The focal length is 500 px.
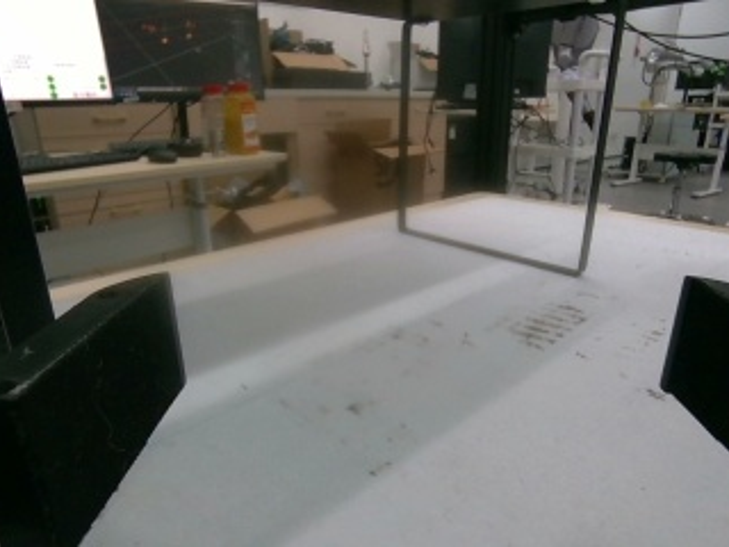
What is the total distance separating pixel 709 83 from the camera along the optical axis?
4.442 m

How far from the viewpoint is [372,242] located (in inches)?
19.26

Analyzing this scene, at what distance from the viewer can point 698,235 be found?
50.1 cm

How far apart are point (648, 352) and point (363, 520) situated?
0.196m

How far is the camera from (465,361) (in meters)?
0.267

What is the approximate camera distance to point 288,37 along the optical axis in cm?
265.5

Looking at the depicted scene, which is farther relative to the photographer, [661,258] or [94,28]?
[94,28]

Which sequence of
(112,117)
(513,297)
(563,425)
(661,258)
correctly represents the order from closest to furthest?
1. (563,425)
2. (513,297)
3. (661,258)
4. (112,117)

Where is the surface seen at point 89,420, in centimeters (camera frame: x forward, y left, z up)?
(6.1, 3.4, -1.8)

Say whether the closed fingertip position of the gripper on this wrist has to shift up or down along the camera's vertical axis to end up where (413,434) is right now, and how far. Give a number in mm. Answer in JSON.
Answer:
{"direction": "down", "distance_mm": 61}

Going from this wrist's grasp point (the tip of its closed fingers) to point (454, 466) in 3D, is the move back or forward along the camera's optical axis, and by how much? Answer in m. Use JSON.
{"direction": "forward", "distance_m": 0.079}

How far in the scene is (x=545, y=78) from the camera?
7.577ft

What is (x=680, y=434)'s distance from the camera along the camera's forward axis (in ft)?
0.682

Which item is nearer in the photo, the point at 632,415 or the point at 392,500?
the point at 392,500

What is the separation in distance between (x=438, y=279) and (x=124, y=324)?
333 mm

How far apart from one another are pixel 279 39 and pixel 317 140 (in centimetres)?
55.2

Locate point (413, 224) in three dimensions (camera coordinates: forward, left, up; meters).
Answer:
(0.553, -0.055, 0.055)

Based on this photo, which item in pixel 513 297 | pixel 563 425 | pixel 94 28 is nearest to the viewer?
pixel 563 425

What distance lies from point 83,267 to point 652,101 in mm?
4022

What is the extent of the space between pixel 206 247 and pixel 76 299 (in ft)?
4.916

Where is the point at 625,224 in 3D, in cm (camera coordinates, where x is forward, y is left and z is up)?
(54.2, -28.9, 5.4)

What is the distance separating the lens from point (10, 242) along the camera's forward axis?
0.132 m

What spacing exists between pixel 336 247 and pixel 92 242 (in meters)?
1.419

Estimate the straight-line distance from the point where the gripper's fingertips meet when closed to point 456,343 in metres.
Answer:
0.183

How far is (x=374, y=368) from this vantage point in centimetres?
26.3

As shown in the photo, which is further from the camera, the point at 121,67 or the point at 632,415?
the point at 121,67

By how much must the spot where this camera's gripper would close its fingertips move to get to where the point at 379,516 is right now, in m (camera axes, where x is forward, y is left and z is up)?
(0.057, 0.006, -0.076)
